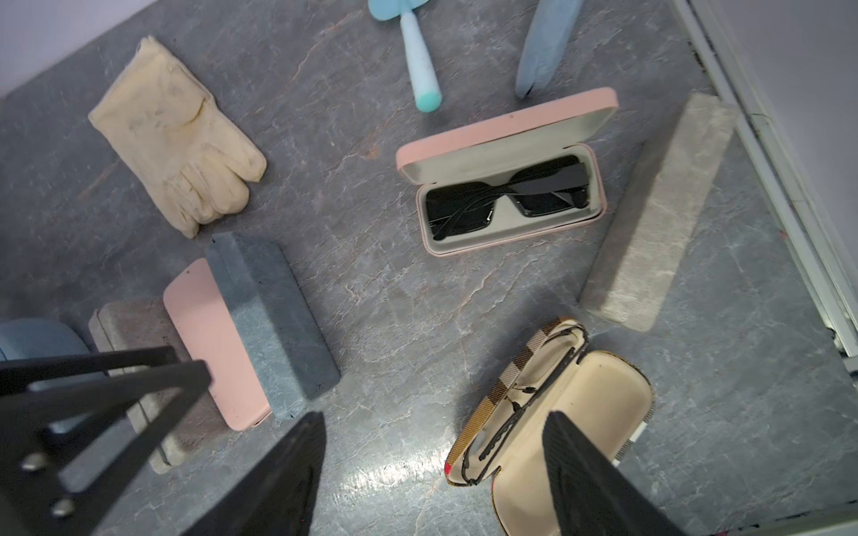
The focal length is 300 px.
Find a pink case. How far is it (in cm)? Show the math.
Pixel: (198, 311)
Edge pixels: (181, 273), (248, 427)
Size in the image = sqrt((248 - 181)**2 + (427 - 273)**2) = 168 px
Physical size ~ 16.2 cm
Depth = focal length * physical size / size in the image = 300 * 16.2 / 168 = 28.9 cm
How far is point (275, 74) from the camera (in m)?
0.350
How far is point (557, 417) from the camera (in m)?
0.089
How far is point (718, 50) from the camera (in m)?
0.270
